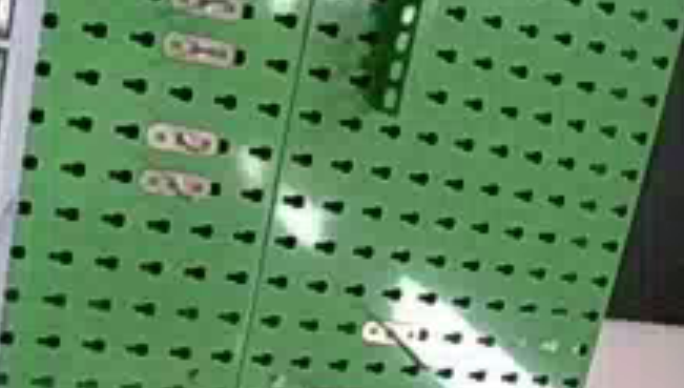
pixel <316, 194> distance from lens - 0.840 m.
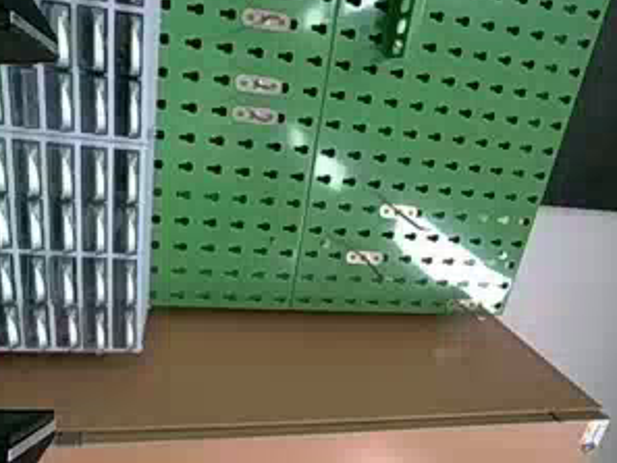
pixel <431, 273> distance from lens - 1.010 m.
